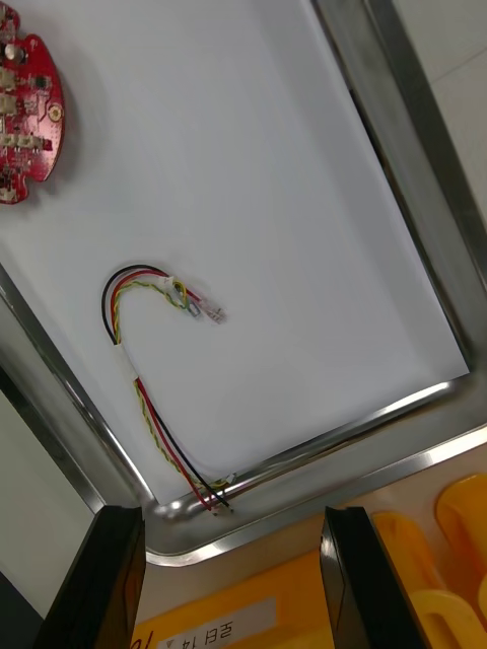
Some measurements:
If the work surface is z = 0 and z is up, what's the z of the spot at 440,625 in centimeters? 6.2 cm.
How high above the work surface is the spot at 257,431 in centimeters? 0.0 cm.
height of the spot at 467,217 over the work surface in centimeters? 3.3 cm.
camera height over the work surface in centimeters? 22.6 cm.
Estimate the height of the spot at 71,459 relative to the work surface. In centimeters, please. 3.4 cm.
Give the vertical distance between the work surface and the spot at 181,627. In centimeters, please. 2.0 cm.
